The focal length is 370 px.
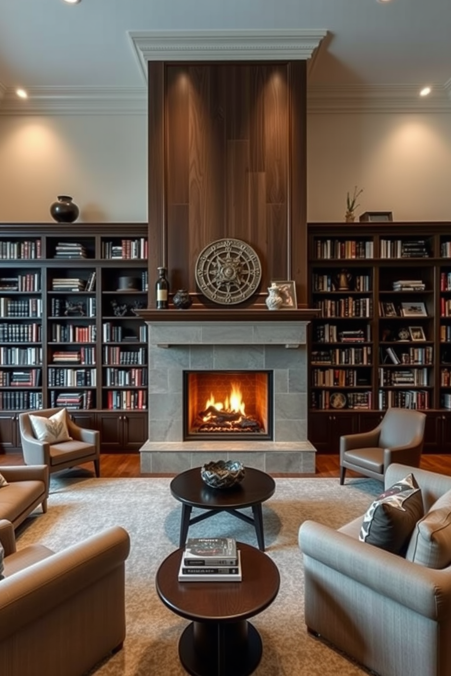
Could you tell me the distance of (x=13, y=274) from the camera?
492 centimetres

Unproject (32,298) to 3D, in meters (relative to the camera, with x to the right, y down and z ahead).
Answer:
(-2.54, -0.52, 4.83)

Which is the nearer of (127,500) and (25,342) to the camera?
(127,500)

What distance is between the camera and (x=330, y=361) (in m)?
4.81

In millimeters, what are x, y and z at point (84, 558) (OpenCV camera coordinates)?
(-601, 940, 1568)

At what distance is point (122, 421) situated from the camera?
4.69m

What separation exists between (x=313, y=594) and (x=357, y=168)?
16.4ft

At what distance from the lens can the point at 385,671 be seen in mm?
1601

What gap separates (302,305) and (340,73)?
298cm

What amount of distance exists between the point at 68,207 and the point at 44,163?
0.93 metres

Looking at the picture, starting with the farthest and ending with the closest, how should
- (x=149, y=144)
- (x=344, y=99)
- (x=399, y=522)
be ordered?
(x=344, y=99) → (x=149, y=144) → (x=399, y=522)

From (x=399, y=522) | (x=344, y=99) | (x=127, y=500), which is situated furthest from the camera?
(x=344, y=99)

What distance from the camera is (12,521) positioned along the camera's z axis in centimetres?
254

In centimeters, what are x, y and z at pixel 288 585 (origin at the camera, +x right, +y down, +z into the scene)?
(39, 153, 227)

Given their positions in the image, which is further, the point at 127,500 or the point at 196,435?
the point at 196,435

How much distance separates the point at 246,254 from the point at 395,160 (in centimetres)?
271

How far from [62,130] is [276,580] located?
225 inches

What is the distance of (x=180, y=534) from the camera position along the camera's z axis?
2.69 metres

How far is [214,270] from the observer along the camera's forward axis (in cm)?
414

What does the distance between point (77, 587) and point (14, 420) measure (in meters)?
3.79

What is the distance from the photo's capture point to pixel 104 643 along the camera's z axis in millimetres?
1718

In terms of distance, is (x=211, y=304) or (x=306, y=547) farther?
(x=211, y=304)

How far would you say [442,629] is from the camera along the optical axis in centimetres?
143
